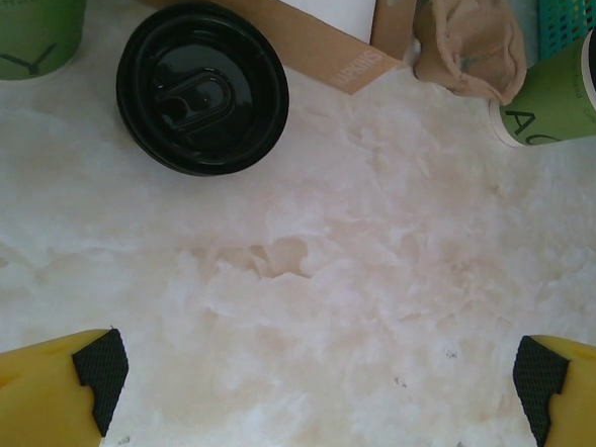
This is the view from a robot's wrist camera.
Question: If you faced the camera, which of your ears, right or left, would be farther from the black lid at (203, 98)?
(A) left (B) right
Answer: (A)

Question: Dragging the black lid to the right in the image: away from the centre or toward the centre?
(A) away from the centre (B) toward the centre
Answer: (B)

